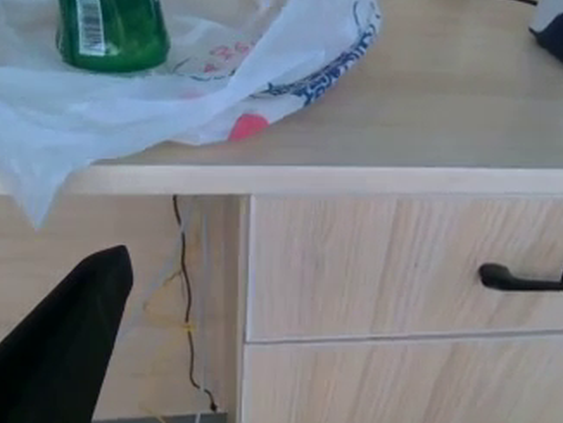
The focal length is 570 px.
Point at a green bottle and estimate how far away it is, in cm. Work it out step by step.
Location: (113, 37)
Endpoints: (61, 18), (161, 18)
Apparent span = 161 − 61 = 100 px
True span ≈ 5.6 cm
Distance = focal length × true span ÷ apparent span = 570 × 5.6 ÷ 100 = 31.9 cm
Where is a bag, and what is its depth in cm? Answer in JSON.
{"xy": [47, 123], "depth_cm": 25.4}
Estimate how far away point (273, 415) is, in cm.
47.0
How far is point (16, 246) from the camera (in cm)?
85.2
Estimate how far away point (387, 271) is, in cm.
37.5
